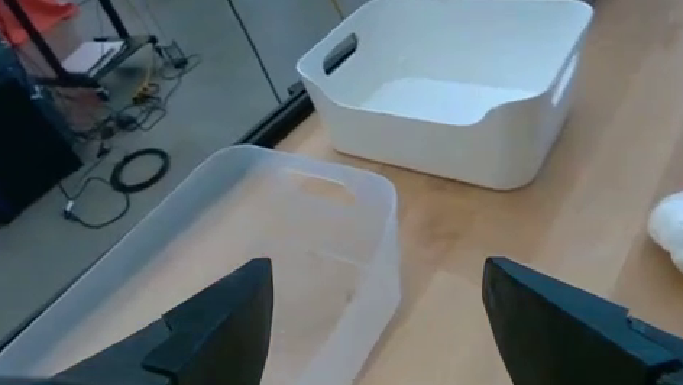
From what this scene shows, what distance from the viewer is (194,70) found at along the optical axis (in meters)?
2.71

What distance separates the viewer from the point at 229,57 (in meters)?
2.73

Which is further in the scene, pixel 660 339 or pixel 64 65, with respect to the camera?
pixel 64 65

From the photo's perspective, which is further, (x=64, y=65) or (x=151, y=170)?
(x=64, y=65)

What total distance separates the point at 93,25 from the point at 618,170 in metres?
3.69

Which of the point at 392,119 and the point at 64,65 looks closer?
the point at 392,119

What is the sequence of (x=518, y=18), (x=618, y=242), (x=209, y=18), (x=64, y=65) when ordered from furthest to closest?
(x=209, y=18) → (x=64, y=65) → (x=518, y=18) → (x=618, y=242)

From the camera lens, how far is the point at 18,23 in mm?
2653

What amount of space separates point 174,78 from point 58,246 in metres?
1.25

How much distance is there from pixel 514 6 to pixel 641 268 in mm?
220

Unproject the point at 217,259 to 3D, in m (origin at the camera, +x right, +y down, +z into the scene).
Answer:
(-0.094, 0.051, 0.354)

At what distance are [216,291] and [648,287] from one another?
26.2 cm

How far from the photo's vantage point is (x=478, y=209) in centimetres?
33.1

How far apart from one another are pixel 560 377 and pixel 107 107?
2890mm

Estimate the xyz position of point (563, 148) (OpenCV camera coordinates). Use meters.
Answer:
(0.167, -0.033, 0.355)

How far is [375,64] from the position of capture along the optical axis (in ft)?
1.51

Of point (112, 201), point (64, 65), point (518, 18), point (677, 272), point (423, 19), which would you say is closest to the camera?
point (677, 272)

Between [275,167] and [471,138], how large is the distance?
13.0cm

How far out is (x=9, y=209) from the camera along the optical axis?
2014 mm

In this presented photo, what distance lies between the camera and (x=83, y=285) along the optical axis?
25.4 cm

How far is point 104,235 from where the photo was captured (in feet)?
5.86

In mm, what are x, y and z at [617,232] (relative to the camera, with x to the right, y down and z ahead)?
(170, 25, 290)

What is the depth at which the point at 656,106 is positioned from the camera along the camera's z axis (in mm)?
364
